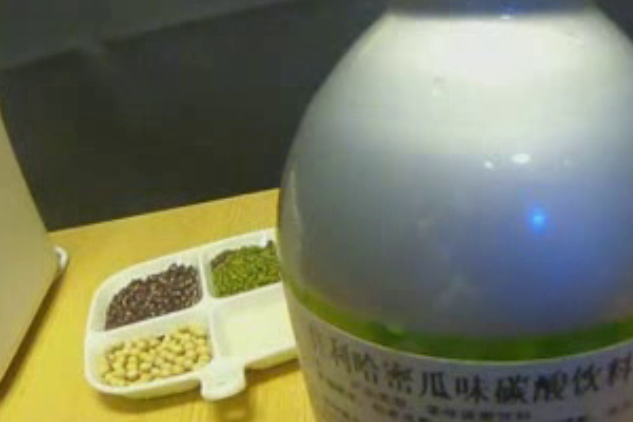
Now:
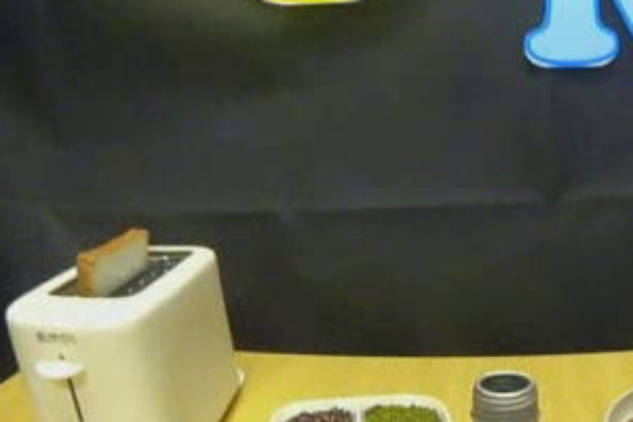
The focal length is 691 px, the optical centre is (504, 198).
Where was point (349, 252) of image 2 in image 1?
[169, 85]
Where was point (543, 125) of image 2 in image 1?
out of view
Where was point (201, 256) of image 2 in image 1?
out of view
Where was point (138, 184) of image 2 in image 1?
out of view
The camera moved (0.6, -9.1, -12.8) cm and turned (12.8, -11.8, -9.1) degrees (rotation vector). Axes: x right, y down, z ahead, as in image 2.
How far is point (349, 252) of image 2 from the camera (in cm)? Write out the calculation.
Match in image 1: (169, 85)
Lens distortion: too large to triangulate
Depth by eye ≈ 77.7 cm
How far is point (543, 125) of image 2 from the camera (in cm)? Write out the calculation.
Match in image 1: out of view, so can't triangulate
Depth by eye ≈ 78.8 cm
